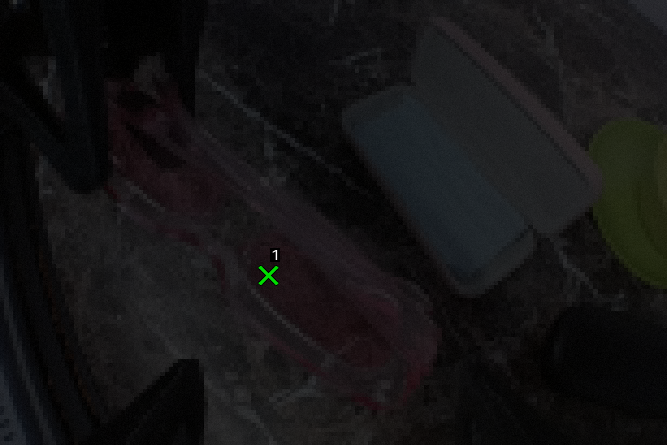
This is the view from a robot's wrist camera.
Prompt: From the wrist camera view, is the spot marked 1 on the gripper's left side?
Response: Yep

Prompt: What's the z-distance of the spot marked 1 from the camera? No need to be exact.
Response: 11 centimeters.

